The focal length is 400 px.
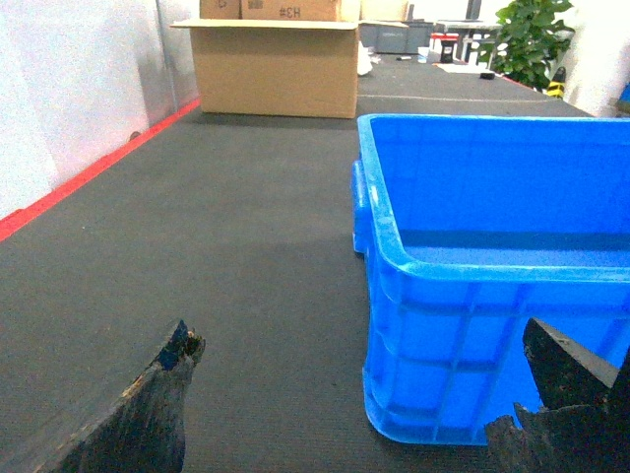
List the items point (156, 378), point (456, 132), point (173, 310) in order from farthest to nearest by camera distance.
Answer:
point (456, 132) > point (173, 310) > point (156, 378)

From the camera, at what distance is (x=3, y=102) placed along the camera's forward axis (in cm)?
63.4

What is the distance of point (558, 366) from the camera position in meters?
0.088

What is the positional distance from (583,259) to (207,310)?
1.531ft

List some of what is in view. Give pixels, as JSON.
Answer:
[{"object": "brown cardboard carton", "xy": [276, 60]}]

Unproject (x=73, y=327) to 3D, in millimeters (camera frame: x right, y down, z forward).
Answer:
(-261, 85, 411)

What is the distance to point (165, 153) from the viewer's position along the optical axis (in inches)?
35.02

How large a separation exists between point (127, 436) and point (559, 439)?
0.288 feet

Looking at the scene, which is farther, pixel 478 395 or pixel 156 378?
pixel 478 395

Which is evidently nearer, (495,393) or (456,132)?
(495,393)

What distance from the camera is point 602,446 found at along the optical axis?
0.075 metres

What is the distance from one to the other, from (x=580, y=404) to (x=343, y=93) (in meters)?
1.126

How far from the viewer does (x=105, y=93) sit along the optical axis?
2.906 feet

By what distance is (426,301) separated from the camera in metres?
0.226

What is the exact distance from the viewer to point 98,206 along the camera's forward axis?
66.0 cm

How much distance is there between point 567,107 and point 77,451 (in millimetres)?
1576

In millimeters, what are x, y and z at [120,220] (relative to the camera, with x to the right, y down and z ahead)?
(-318, -40, 618)

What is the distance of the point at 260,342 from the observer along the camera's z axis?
39.4 cm
